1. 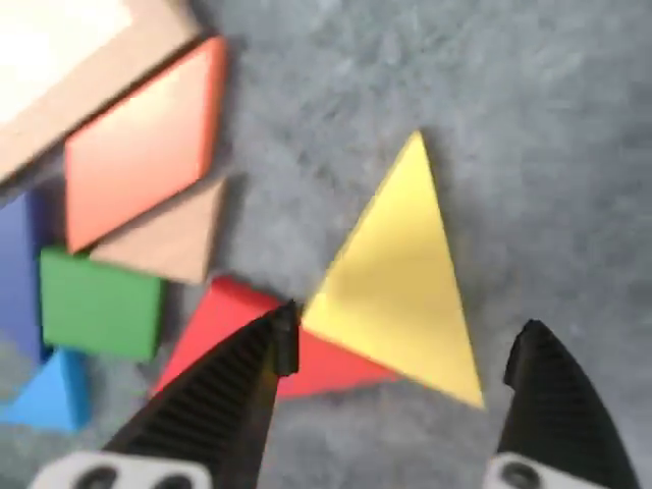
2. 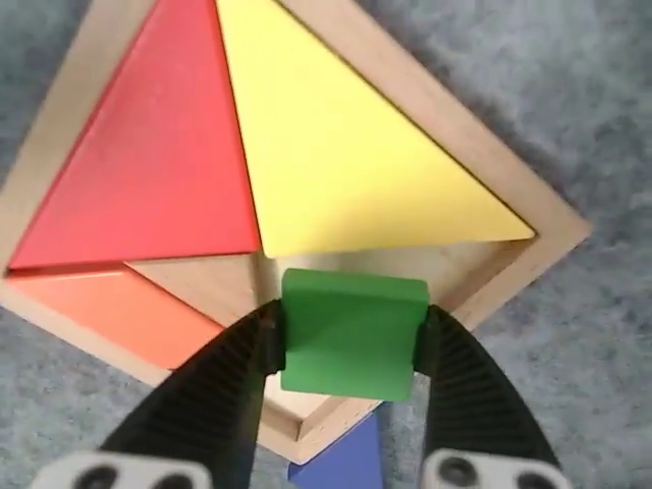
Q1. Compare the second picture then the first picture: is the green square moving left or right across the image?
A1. left

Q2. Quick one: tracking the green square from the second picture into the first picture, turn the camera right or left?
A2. left

